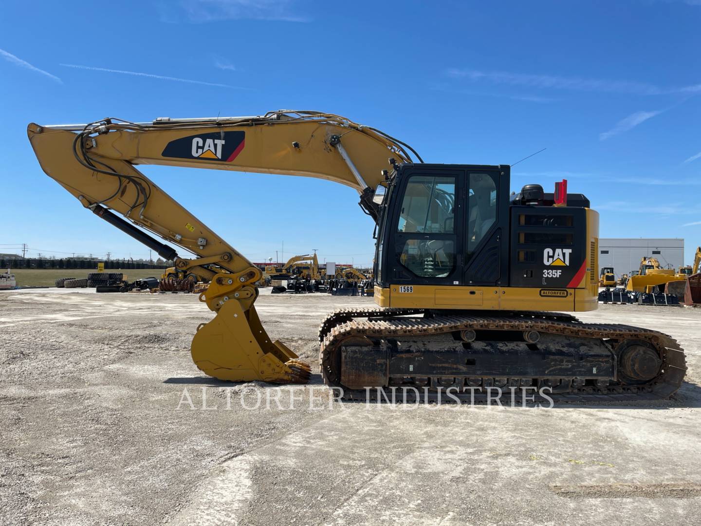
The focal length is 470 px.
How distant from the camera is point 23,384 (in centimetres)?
684

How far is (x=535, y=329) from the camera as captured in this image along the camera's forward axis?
6527 mm

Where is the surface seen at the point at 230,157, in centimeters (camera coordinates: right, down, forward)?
(-197, -173, 771)

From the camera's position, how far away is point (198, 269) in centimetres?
765

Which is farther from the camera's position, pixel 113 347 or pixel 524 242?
pixel 113 347

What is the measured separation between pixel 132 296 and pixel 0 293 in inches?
371

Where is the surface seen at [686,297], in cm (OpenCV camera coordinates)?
(1825, 186, 2558)

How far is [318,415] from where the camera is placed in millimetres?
5586

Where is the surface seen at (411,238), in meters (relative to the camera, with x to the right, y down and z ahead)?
(0.86, -0.34, 6.65)

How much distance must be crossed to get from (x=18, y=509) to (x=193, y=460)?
128cm

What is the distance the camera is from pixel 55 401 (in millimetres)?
5988

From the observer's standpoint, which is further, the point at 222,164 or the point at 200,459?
the point at 222,164

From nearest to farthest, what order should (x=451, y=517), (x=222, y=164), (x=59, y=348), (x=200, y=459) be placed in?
(x=451, y=517) < (x=200, y=459) < (x=222, y=164) < (x=59, y=348)

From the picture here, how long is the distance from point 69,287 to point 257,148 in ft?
128

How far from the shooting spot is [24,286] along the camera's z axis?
41.4 metres

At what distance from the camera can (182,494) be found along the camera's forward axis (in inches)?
141

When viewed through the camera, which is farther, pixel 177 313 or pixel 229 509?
pixel 177 313

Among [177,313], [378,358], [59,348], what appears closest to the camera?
[378,358]

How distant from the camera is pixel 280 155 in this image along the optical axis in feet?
25.6

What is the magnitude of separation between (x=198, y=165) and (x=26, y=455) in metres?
4.90

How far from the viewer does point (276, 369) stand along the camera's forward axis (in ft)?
23.2

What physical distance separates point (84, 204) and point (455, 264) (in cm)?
599

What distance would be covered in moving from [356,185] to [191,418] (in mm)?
4374
